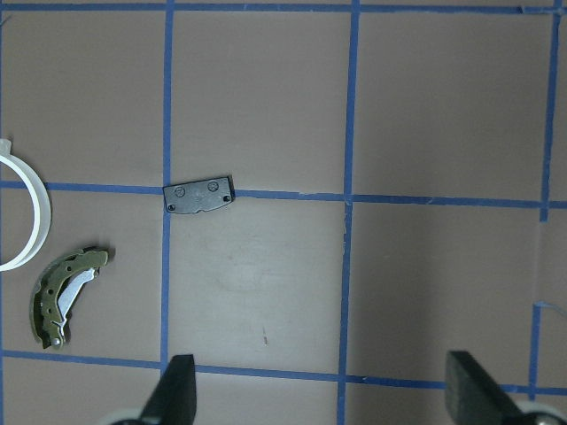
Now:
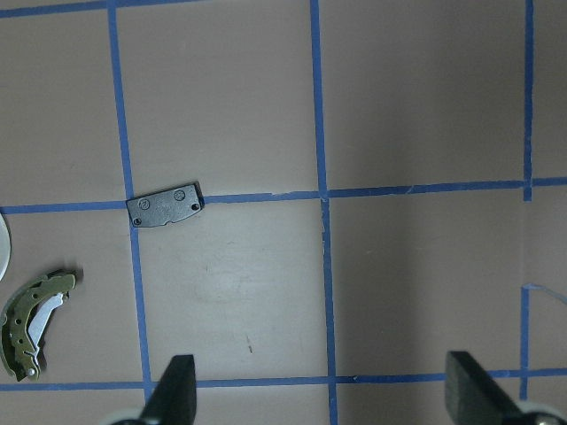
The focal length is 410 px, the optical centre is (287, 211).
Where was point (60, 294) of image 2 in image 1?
[92, 269]
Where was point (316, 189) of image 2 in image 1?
[341, 192]
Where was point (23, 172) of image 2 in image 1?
[71, 153]
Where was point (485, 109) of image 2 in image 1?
[508, 130]
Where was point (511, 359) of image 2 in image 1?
[520, 375]
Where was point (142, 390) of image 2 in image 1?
[158, 371]
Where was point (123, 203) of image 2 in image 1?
[160, 189]
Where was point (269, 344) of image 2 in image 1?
[284, 337]
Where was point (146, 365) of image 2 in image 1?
[164, 346]
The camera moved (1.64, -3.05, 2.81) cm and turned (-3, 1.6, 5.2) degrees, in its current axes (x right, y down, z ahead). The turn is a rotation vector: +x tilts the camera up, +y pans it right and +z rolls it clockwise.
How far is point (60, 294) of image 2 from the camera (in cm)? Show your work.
Same point in image 1: (92, 269)
Lens distortion: small
With the camera's turn undone = (92, 269) rotated by (3, -1.6, -5.2) degrees = (84, 266)
Shift in y = 266 - 294 = -28 px
Pixels from centre = 266 - 211 = 55 px
Depth = (focal length * move down - pixels from centre * move ahead) / shift = (410 * (-3.05) - 55 * 2.81) / (-28) = (-1250.5 - 154.55) / (-28) = -1405.05 / (-28) = 50.2 cm
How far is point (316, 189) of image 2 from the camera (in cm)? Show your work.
Same point in image 1: (341, 192)
Lens distortion: small
With the camera's turn undone = (341, 192) rotated by (3, -1.6, -5.2) degrees = (327, 166)
Shift in y = 166 - 189 = -23 px
Pixels from centre = 166 - 211 = -45 px
Depth = (focal length * move down - pixels from centre * move ahead) / shift = (410 * (-3.05) - (-45) * 2.81) / (-23) = (-1250.5 - (-126.45)) / (-23) = -1124.05 / (-23) = 48.9 cm
